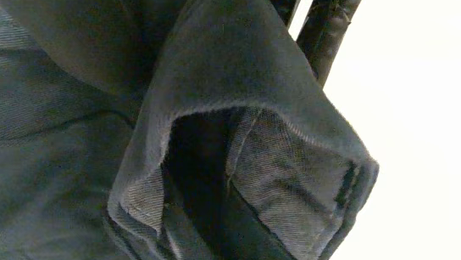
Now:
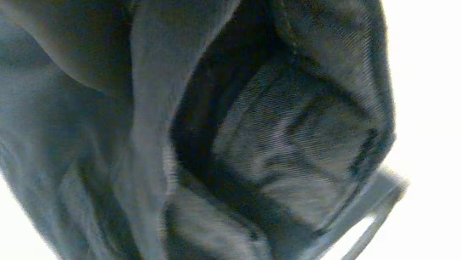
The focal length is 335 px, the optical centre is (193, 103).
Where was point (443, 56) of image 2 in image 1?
[414, 145]
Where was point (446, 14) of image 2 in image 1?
[415, 103]
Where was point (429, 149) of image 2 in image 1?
[403, 241]
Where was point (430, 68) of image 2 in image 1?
[401, 156]
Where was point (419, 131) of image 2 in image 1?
[393, 221]
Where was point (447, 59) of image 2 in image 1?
[418, 148]
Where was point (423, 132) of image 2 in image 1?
[397, 223]
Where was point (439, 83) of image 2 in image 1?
[411, 173]
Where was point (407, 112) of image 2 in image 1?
[380, 200]
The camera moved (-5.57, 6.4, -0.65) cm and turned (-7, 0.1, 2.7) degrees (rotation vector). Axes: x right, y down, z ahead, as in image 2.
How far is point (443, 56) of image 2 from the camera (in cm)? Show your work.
In image 1: (414, 145)
Lens distortion: small
With the camera's turn undone = (414, 145) rotated by (7, -0.1, -2.7) degrees = (413, 94)
Parallax in y = 94 - 56 = 38 px
Pixels from centre = 94 - 103 = -9 px
Depth = (focal length · move down - pixels from centre · move ahead) / parallax = (335 · 6.4 - (-9) · (-0.65)) / 38 = (2144 - 5.85) / 38 = 2138.15 / 38 = 56.3 cm
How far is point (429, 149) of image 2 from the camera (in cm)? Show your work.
In image 1: (403, 241)
Lens distortion: small
With the camera's turn undone = (403, 241) rotated by (7, -0.1, -2.7) degrees = (399, 186)
Parallax in y = 186 - 149 = 37 px
Pixels from centre = 186 - 103 = 83 px
Depth = (focal length · move down - pixels from centre · move ahead) / parallax = (335 · 6.4 - 83 · (-0.65)) / 37 = (2144 - (-53.95)) / 37 = 2197.95 / 37 = 59.4 cm
